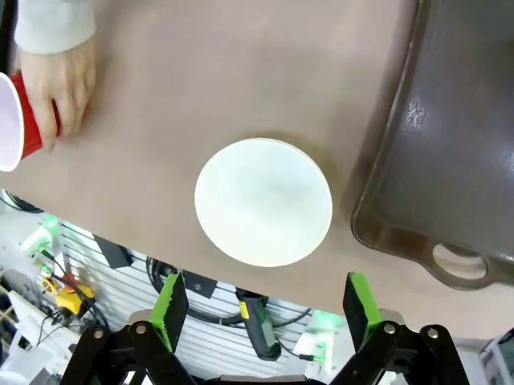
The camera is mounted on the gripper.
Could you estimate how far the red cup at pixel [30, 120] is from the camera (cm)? Estimated at 19.5 centimeters.
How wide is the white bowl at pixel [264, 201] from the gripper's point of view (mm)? Something like 112 millimeters.
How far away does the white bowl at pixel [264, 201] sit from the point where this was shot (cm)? Somewhere near 23.9 centimeters.
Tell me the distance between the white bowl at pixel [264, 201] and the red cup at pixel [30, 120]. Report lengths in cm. Straight line: 22.4 centimeters.
